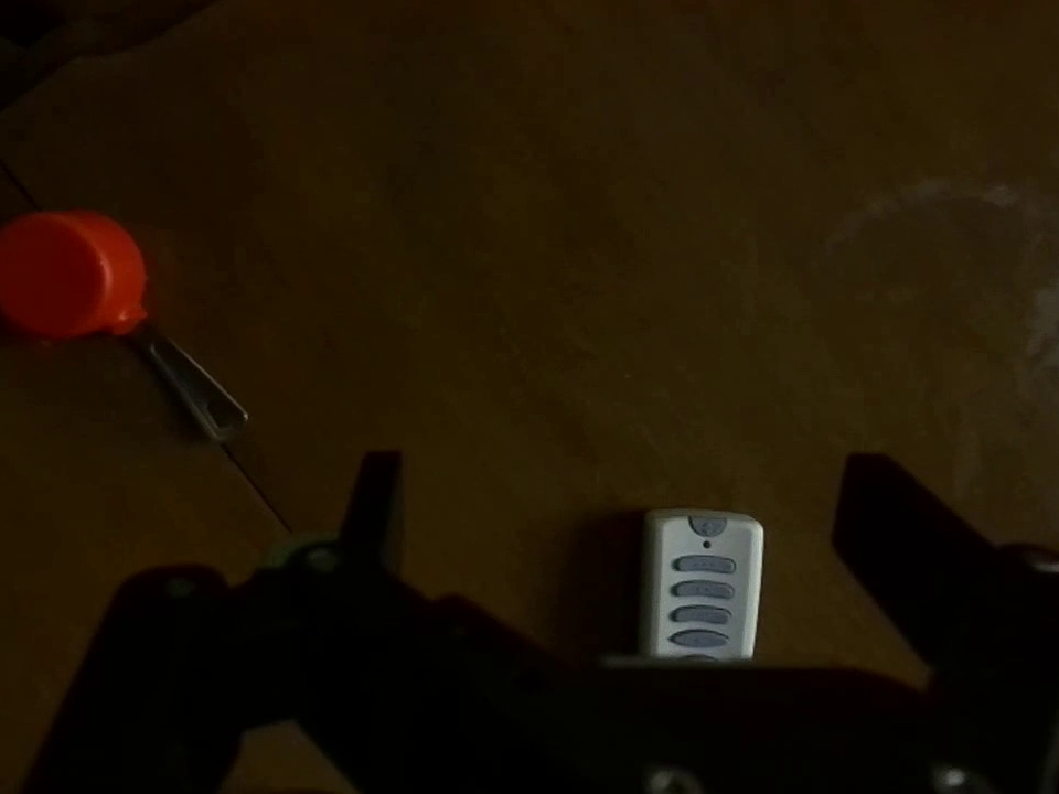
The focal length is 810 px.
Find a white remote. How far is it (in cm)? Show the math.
Pixel: (701, 542)
Endpoints: (645, 583), (759, 587)
Size in pixels = √((759 − 645)² + (587 − 583)²) = 114 px
Real size ≈ 5.0 cm
Depth = focal length × real size / size in pixels = 810 × 5.0 / 114 = 35.5 cm
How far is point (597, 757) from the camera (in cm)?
7.2
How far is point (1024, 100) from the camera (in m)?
0.330
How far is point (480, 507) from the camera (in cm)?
37.0
